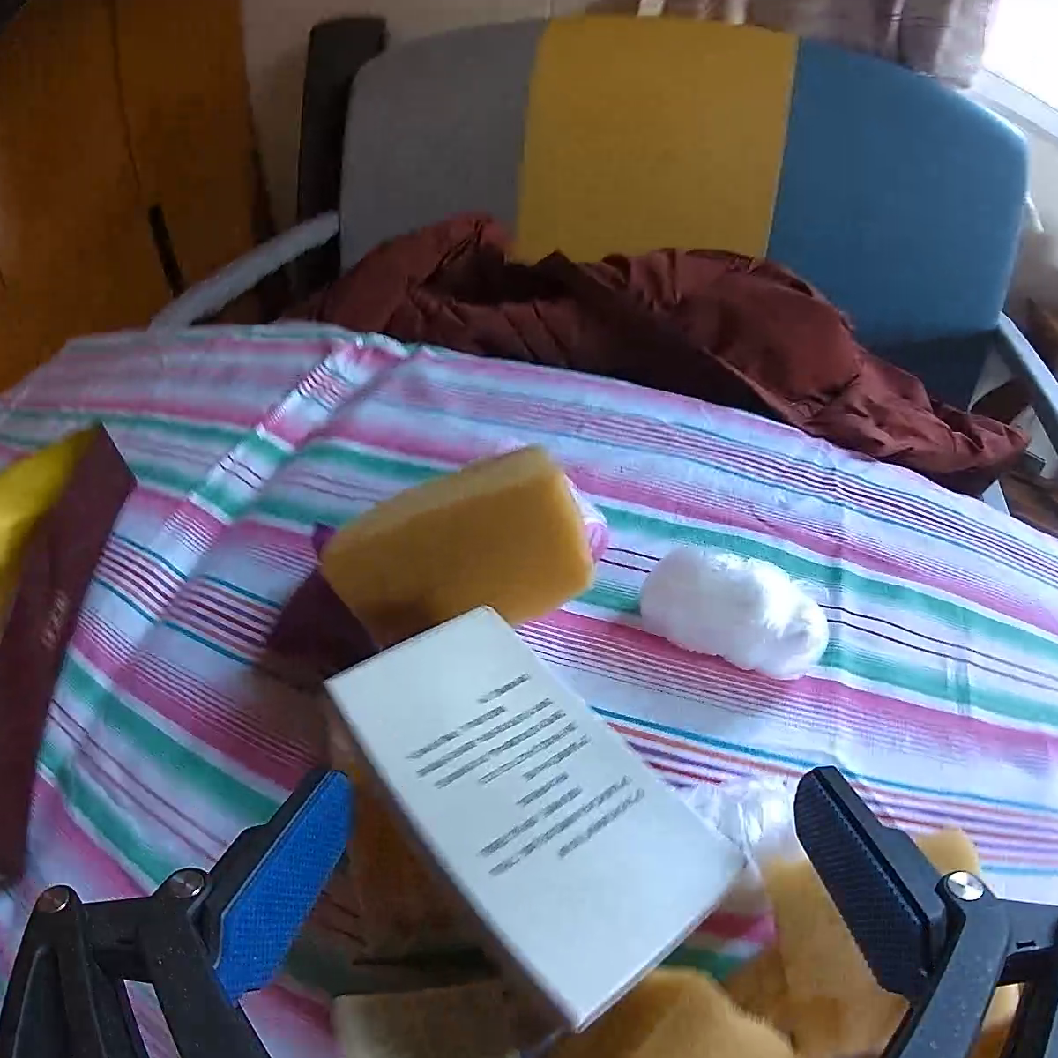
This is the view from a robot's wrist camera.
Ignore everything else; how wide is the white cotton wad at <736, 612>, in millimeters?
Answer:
Maybe 41 millimeters.
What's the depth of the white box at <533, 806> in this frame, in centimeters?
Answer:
Around 10.7 centimeters.
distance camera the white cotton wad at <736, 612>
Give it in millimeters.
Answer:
It's 193 millimeters away.
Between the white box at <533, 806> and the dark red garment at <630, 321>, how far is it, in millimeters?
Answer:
~373 millimeters
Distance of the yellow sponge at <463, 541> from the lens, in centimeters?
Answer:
It's about 15.4 centimeters away.
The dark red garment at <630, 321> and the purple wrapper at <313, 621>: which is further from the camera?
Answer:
The farther one is the dark red garment.
